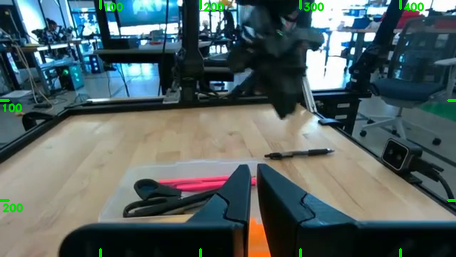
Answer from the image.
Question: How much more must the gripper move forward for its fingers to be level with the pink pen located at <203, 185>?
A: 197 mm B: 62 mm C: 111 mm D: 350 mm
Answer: A

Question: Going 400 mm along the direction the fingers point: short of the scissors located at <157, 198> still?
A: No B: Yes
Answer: A

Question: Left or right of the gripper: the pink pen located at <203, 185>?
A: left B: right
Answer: A

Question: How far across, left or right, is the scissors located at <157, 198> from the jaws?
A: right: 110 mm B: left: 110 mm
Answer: B

